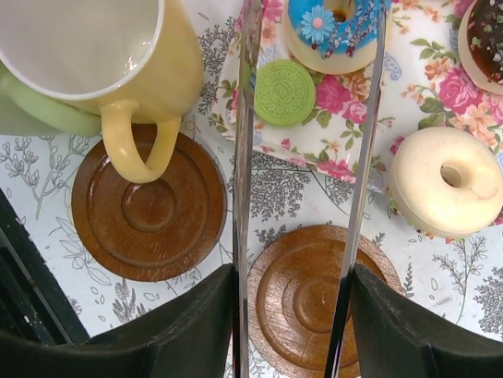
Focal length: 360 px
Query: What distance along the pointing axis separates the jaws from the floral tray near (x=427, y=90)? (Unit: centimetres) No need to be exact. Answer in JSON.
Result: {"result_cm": 15}
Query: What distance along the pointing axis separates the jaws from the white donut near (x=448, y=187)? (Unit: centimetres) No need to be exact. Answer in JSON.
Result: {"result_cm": 7}
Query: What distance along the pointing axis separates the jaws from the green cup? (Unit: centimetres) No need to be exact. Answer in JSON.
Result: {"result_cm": 9}
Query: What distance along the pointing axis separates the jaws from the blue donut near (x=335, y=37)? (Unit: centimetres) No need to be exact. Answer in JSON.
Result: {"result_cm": 14}
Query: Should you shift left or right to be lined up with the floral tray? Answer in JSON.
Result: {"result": "right"}
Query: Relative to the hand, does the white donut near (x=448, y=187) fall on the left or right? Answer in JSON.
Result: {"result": "right"}
